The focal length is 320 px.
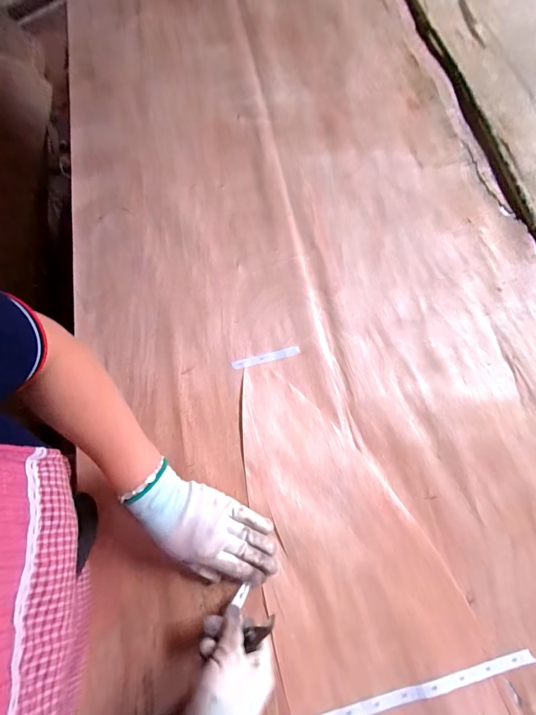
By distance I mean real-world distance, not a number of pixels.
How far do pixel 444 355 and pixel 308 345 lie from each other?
199 mm

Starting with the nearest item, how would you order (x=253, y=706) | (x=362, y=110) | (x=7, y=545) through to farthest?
(x=7, y=545) → (x=253, y=706) → (x=362, y=110)

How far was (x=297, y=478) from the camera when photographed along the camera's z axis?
430mm

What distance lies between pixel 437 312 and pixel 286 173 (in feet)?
1.140

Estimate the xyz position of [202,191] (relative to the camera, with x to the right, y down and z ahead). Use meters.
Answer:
(-0.123, -0.313, 0.614)

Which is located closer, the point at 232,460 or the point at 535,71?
the point at 232,460

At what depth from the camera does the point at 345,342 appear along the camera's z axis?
1.605 ft

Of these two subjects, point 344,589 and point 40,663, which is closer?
point 40,663

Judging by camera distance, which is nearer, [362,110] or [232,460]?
[232,460]

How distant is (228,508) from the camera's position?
0.403 meters

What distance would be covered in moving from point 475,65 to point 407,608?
3.241 feet

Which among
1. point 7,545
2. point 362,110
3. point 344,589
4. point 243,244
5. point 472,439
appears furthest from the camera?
point 362,110

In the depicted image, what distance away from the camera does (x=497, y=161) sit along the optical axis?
58.7 centimetres

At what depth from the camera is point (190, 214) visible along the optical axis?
1.956 ft

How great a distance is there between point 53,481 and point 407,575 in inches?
16.00

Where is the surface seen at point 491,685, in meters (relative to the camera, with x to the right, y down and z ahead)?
(0.256, 0.375, 0.371)

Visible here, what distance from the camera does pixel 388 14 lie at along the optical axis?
695 mm

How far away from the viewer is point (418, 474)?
434 mm

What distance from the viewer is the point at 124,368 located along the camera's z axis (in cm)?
52.0

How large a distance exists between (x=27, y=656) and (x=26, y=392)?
8.00 inches

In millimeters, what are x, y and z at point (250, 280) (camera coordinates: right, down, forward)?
(-29, -128, 540)

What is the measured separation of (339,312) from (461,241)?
0.818ft

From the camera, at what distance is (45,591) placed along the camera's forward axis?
8.88 inches
